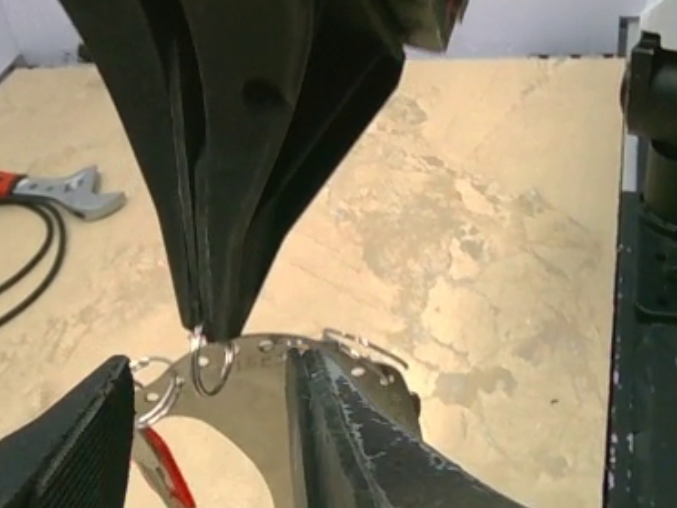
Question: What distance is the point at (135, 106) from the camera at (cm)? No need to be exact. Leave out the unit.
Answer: 14

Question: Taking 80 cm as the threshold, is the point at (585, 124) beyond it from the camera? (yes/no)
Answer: No

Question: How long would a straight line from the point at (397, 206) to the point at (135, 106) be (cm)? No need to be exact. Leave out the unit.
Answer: 49

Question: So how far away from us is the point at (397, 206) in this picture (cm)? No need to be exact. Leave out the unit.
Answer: 62

